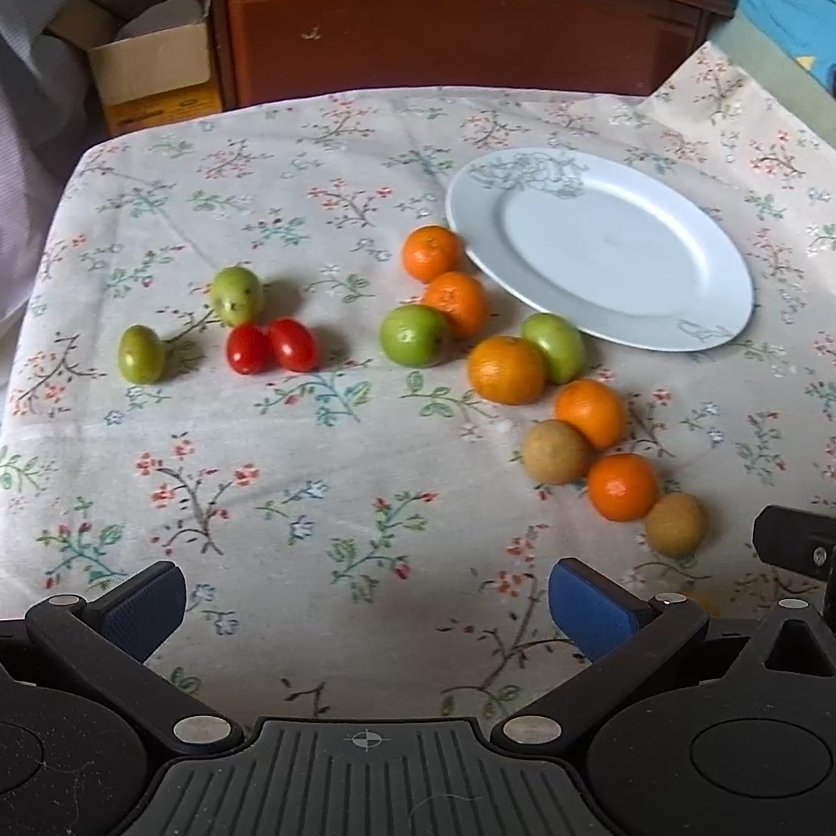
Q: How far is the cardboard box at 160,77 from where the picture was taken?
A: 464 millimeters
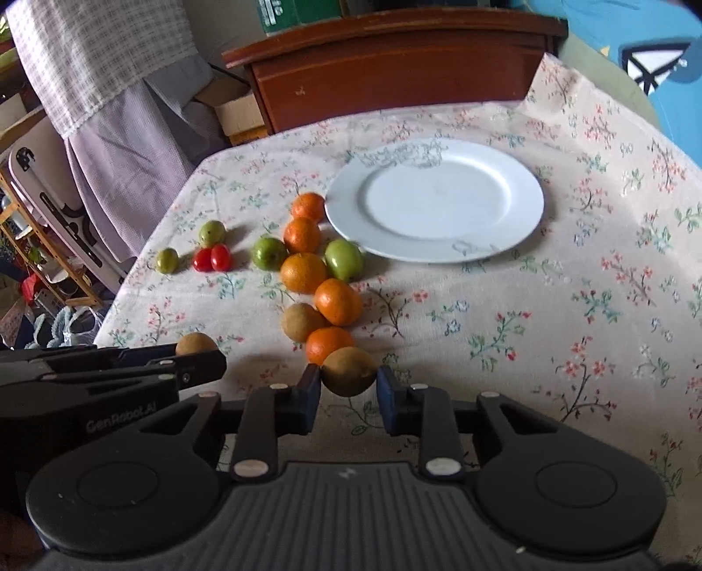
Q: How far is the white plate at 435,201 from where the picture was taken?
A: 284 millimeters
